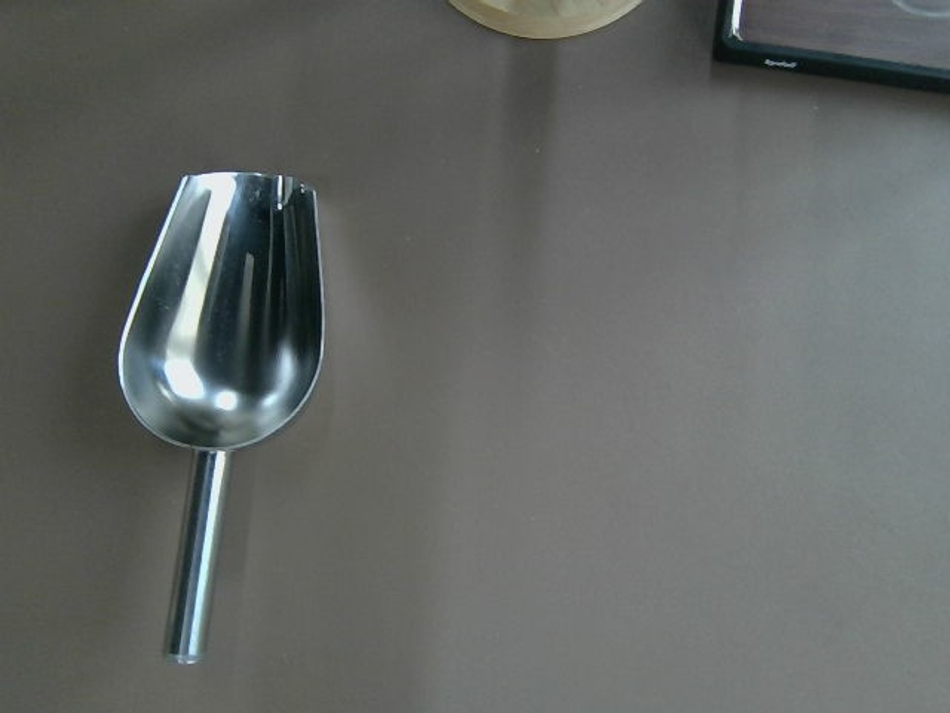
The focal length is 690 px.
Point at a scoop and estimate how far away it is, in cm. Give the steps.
Position in the image: (223, 337)
Edges: (119, 376), (271, 433)
Apparent size = √((271 - 119)² + (433 - 376)²) = 162 px
Physical size ≈ 7.6 cm
Distance = focal length · physical size / apparent size = 690 · 7.6 / 162 = 32.4 cm
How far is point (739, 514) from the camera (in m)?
0.352
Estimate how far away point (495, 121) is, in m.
0.363
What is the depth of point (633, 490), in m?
0.354
